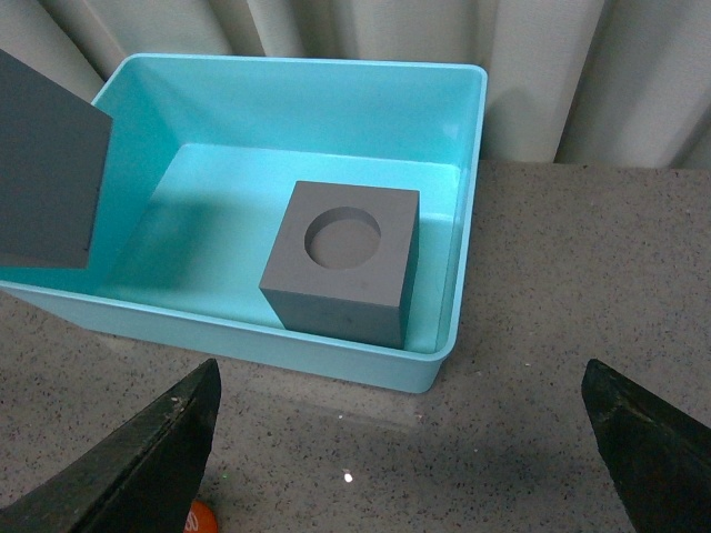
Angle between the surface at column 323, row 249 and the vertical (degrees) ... 86 degrees
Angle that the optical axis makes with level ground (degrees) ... 57 degrees
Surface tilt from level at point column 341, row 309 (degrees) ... 89 degrees
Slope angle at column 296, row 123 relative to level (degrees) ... 87 degrees
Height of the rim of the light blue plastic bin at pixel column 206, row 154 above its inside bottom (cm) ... 9.9cm
